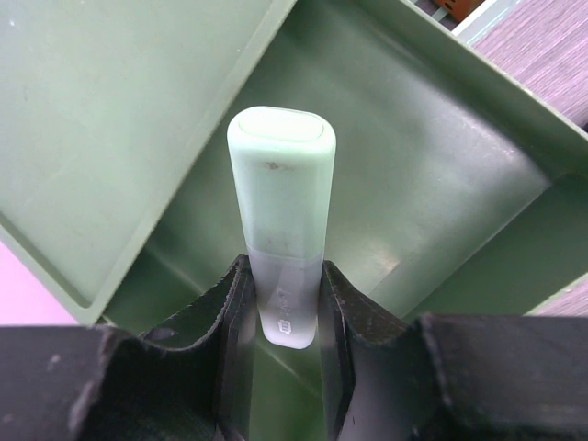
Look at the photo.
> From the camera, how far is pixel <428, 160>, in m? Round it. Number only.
0.17
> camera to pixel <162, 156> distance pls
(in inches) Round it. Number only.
5
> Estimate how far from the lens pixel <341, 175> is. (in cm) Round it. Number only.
19
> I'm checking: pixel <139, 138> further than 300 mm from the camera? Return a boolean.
false
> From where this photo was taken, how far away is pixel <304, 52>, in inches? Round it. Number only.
7
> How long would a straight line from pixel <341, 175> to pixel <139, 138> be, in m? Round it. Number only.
0.10
